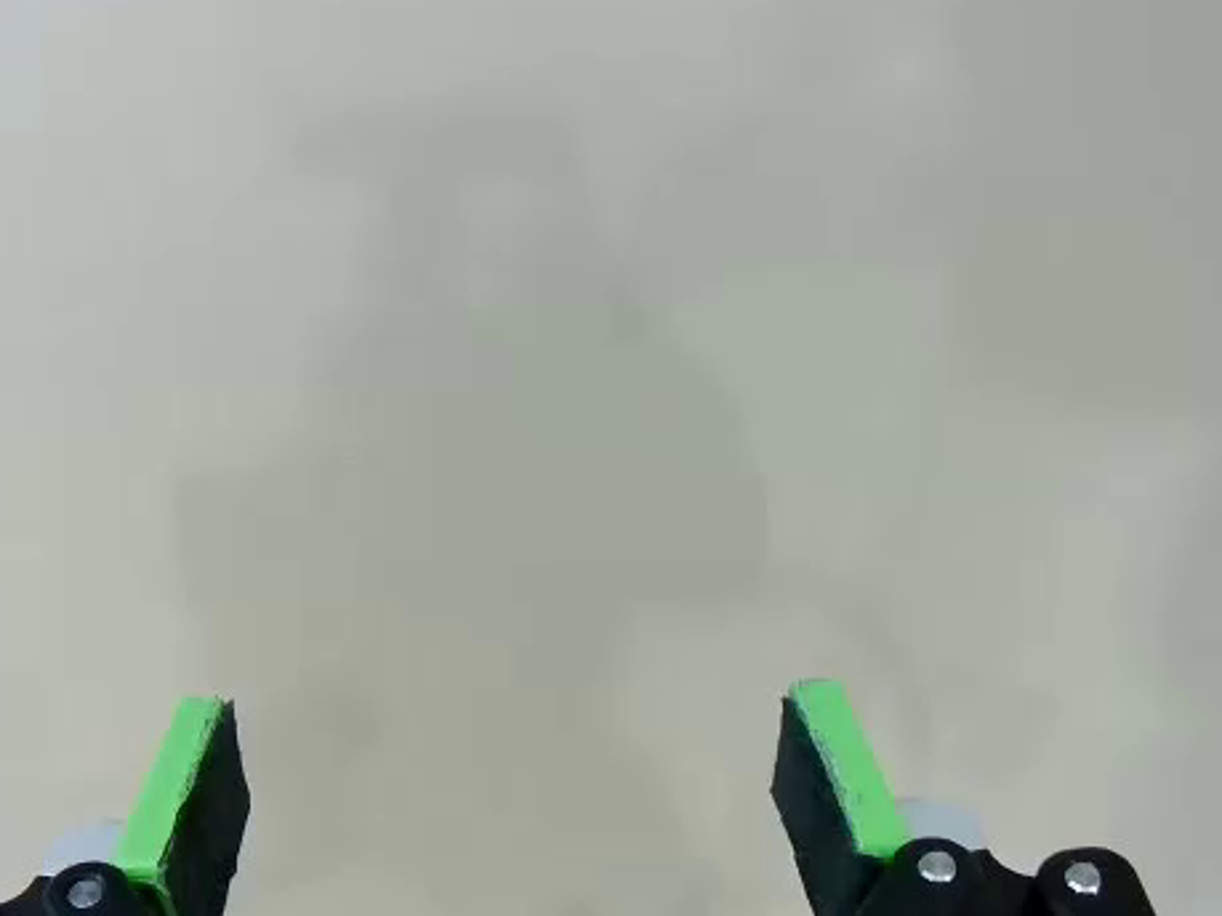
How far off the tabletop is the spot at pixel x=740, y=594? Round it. 0 cm
